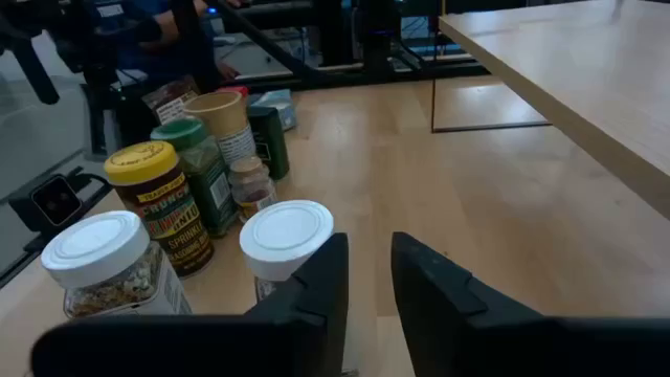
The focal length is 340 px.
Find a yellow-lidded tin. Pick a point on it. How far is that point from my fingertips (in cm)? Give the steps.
Where the fingertips would meet: at (372, 248), depth ≈ 10.9 cm
Yellow-lidded tin: at (144, 174), depth ≈ 24.5 cm
Ahead = object depth − fingertip depth = 24.5 − 10.9 = 13.6 cm
Right of the fingertips ≈ -15.1 cm
Down from the fingertips ≈ -3.0 cm
Total distance = √(ahead² + right² + down²) = √(13.6² + (-15.1)² + (-3.0)²) = 20.5 cm
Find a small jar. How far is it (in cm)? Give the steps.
Location: (254, 194)
Opposite edges: (232, 193), (271, 181)
Apparent size = √((271 − 232)² + (193 − 181)²) = 41 px
True size ≈ 4.0 cm
Depth = focal length × true size ÷ apparent size = 340 × 4.0 ÷ 41 = 33.2 cm
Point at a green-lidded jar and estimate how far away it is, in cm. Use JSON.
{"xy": [184, 132], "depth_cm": 28.8}
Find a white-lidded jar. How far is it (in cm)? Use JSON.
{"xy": [103, 261], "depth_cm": 16.4}
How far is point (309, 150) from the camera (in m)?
0.48
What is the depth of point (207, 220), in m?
0.32
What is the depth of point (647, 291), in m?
0.24
